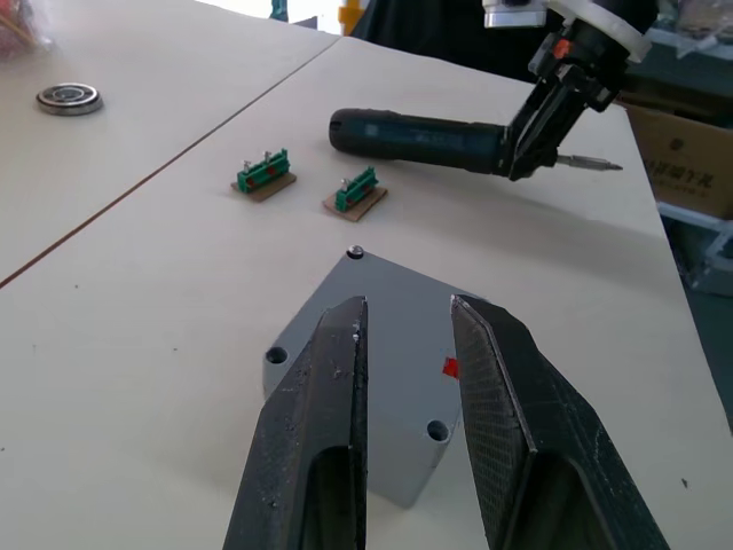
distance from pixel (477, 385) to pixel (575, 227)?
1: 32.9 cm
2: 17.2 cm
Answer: 1
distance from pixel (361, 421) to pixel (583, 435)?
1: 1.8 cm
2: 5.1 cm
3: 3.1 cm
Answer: 3
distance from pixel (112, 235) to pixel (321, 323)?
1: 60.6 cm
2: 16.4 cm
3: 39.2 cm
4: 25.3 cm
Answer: 4
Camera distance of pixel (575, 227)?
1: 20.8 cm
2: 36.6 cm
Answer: 2
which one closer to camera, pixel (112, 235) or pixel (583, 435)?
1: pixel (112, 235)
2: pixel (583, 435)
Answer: 2
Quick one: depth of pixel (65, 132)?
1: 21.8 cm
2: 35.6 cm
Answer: 2
